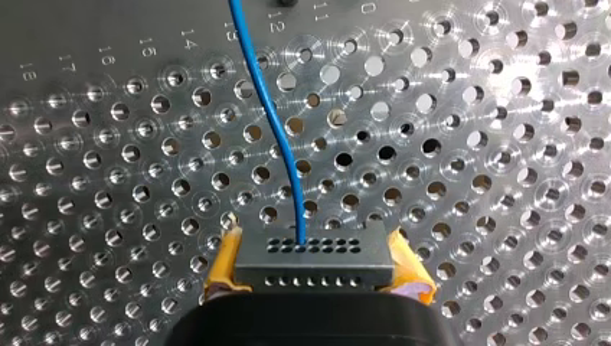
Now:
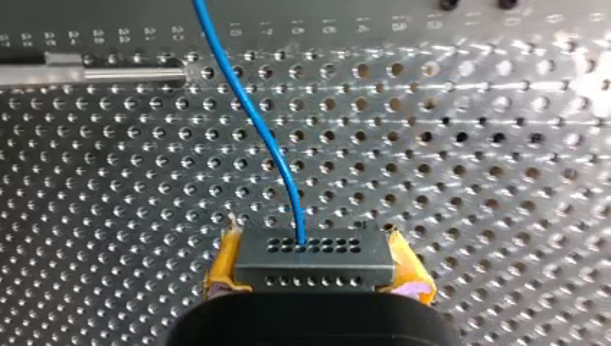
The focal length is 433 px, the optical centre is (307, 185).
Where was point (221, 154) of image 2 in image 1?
[48, 236]
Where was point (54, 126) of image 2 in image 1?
out of view
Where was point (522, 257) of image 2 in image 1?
[450, 292]
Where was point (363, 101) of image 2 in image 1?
[217, 135]
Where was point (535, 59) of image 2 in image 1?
[410, 50]
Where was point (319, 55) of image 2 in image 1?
[146, 86]
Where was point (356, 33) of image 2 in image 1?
[187, 51]
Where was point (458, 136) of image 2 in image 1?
[342, 158]
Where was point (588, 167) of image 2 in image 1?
[501, 170]
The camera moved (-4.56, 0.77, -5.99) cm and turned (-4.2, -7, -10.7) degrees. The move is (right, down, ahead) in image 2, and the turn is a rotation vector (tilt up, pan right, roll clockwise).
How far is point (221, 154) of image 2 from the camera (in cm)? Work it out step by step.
Same point in image 1: (48, 236)
Lens distortion: small
With the camera's turn undone = (48, 236) rotated by (4.2, 7, 10.7) degrees = (114, 161)
Disparity in x = 114 - 221 = -107 px
Pixels from centre = 114 - 307 = -193 px
Depth = (focal length × move right - pixels from centre × move ahead) / disparity = (433 × (-4.56) - (-193) × (-5.99)) / (-107) = (-1974.48 - 1156.07) / (-107) = -3130.55 / (-107) = 29.3 cm
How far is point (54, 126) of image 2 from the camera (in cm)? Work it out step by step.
Same point in image 1: out of view, so can't triangulate
Estimated depth ≈ 32.4 cm
